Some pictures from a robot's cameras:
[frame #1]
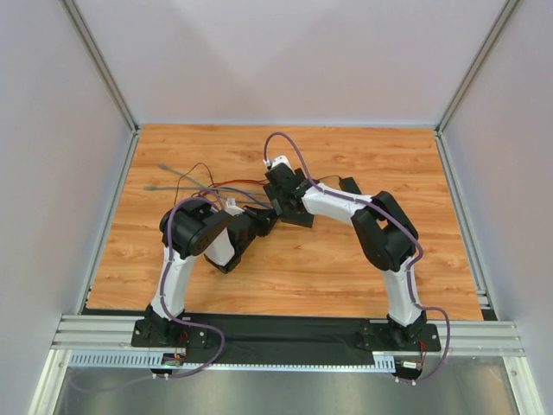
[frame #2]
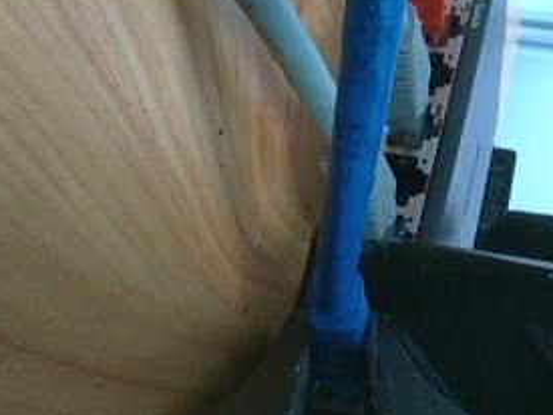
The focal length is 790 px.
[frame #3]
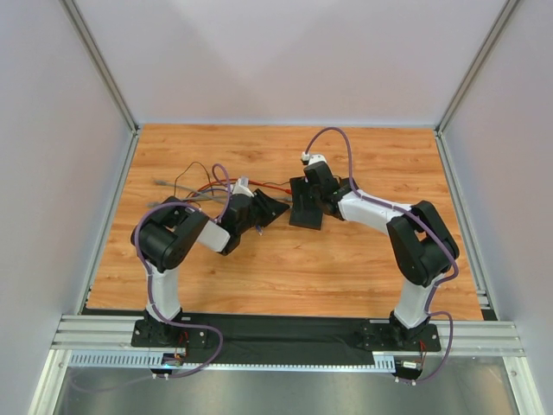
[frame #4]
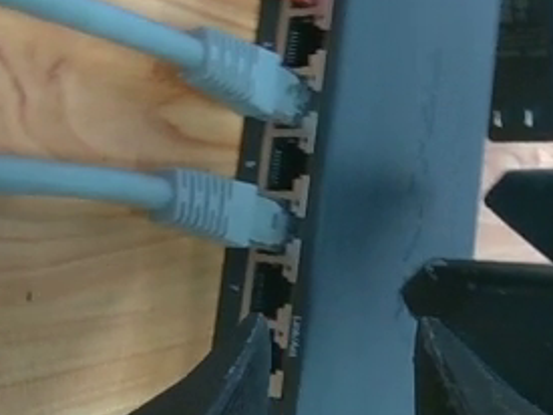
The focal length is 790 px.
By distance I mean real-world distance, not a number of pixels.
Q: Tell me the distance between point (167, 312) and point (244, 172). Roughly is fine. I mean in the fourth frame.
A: 38 millimeters
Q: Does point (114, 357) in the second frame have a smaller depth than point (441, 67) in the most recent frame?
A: yes
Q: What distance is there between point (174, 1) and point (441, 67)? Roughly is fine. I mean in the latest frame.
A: 89 millimeters
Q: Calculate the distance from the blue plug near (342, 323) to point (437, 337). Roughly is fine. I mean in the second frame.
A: 23 millimeters
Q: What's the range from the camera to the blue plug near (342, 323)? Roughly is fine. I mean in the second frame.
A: 125 millimeters
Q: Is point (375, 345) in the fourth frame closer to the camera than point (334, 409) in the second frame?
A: no
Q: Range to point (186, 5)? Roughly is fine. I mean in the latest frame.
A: 171 millimeters
